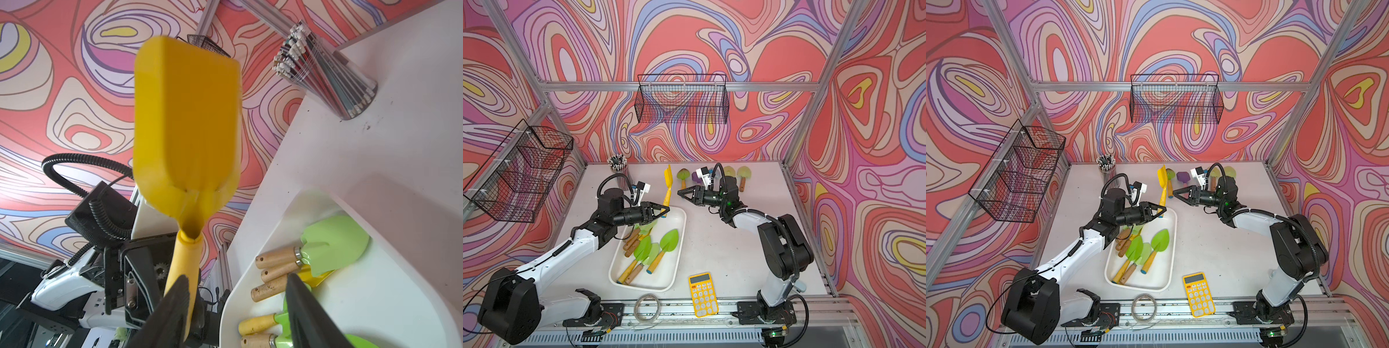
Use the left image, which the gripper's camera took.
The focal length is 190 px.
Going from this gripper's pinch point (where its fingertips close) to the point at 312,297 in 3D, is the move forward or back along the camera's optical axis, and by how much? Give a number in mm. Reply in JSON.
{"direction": "back", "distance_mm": 20}

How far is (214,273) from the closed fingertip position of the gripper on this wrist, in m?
0.709

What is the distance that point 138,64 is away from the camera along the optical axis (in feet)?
0.338

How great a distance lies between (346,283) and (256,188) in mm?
491

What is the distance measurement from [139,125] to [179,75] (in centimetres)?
3.2

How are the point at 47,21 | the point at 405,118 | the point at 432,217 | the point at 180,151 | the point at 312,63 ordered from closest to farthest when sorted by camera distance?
the point at 180,151, the point at 432,217, the point at 405,118, the point at 312,63, the point at 47,21

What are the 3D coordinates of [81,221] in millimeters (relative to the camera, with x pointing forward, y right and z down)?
(236, -178, 52)

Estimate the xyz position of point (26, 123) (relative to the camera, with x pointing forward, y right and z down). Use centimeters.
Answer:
(59.3, -60.8, -14.0)

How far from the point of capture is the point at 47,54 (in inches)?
21.99

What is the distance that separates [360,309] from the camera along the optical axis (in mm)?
239

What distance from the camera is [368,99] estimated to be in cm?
35.5

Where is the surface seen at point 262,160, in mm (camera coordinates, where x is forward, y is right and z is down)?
(722, 118, -47)

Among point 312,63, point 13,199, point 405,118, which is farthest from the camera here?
point 13,199

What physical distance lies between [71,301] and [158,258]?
365 millimetres

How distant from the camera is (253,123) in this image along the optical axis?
2.244 feet

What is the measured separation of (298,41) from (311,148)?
9.34 inches

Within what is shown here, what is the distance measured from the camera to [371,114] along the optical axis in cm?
34.6

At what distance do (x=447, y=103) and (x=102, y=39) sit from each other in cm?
77.4

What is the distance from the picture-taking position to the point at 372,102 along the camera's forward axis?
35.5 cm

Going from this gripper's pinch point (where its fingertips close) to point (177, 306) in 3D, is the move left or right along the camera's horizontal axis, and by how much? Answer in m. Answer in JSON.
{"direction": "left", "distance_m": 0.024}

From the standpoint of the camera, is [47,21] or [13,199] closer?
[47,21]

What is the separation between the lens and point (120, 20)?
0.561 meters

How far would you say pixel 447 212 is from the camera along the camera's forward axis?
7.90 inches

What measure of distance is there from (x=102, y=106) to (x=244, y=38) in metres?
0.485

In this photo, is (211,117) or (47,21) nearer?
(211,117)

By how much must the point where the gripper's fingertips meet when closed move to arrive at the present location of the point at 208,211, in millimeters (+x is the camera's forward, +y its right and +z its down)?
(20, -17, -30)

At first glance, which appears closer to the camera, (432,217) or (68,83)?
(432,217)
